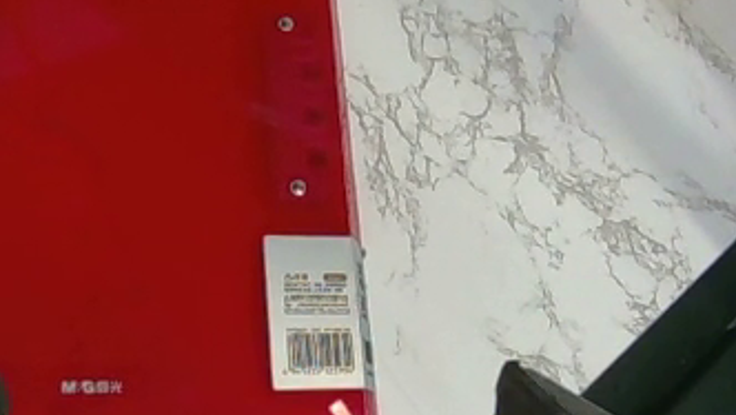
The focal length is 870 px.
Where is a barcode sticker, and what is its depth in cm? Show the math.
Pixel: (320, 345)
Edge pixels: (313, 238), (321, 386)
Apparent span = sqrt((321 - 313)^2 + (386 - 238)^2) = 148 px
True span ≈ 6.8 cm
Distance = focal length * true span / apparent span = 870 * 6.8 / 148 = 40.0 cm
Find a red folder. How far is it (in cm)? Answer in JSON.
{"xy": [74, 92], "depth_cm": 39.0}
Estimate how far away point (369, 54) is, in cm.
45.4
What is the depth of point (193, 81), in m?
0.409
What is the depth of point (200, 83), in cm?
40.9
